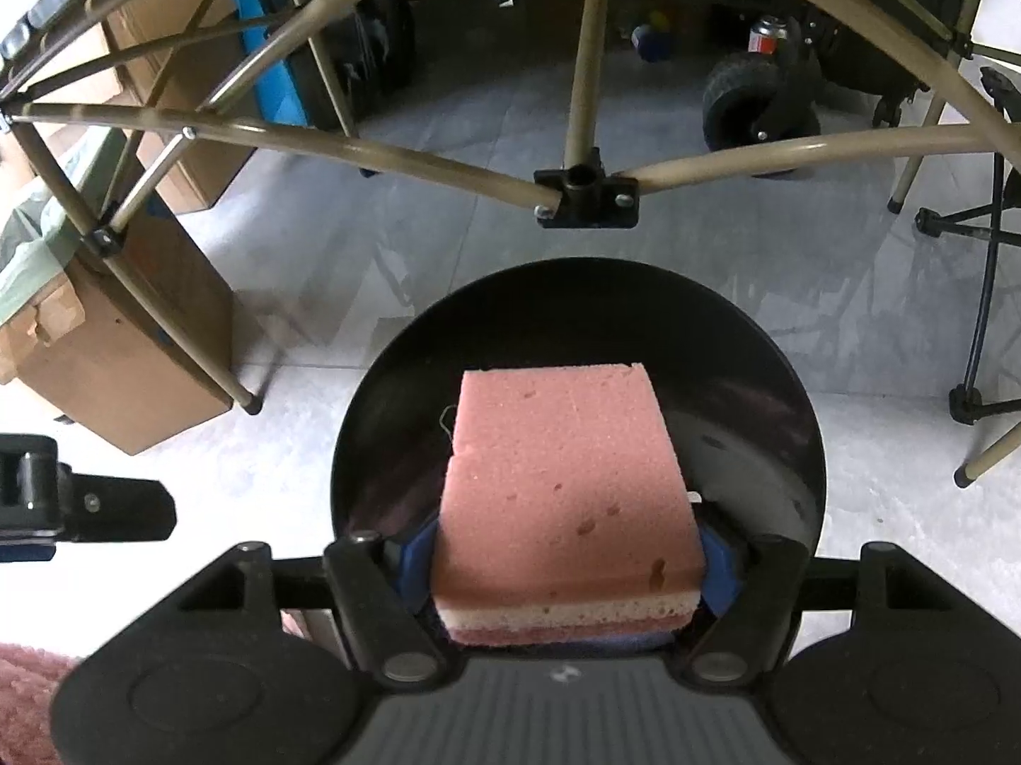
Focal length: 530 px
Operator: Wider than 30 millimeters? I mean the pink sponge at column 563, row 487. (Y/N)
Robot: Y
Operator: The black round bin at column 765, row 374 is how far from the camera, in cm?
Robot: It's 24.6 centimeters away.
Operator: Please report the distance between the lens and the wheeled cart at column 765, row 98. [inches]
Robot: It's roughly 22.8 inches from the lens.
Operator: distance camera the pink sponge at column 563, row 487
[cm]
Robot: 13.3 centimeters, roughly.
